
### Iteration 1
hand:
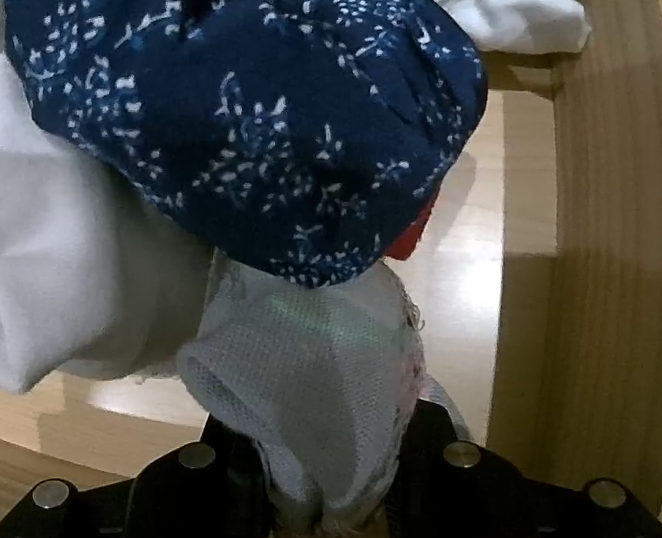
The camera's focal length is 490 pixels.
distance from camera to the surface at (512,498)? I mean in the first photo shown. About 0.069 m.

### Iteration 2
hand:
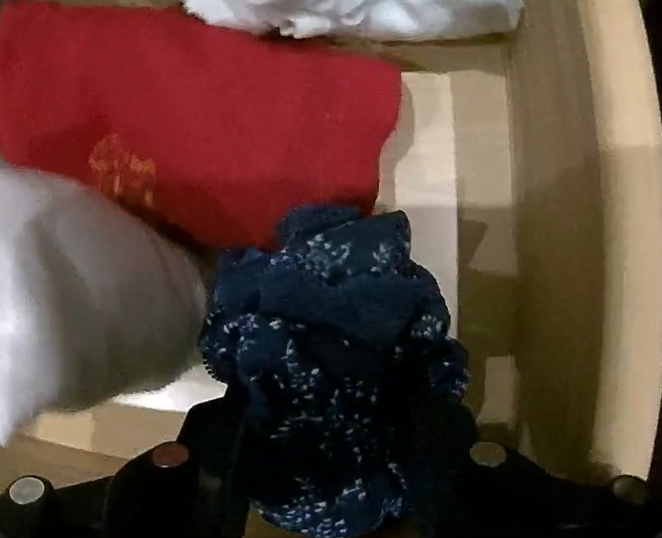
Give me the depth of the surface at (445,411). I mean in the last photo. About 0.092 m.
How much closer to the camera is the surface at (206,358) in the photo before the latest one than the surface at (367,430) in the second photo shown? 0.020 m.
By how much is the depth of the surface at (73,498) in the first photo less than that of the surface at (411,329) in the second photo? 0.042 m.
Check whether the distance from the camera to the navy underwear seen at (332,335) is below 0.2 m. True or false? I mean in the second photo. True.
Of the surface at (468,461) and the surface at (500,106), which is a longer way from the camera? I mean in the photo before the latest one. The surface at (500,106).
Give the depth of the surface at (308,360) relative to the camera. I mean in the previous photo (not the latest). About 0.081 m.
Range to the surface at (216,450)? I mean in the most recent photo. About 0.084 m.
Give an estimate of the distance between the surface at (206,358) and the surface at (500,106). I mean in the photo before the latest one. About 0.117 m.
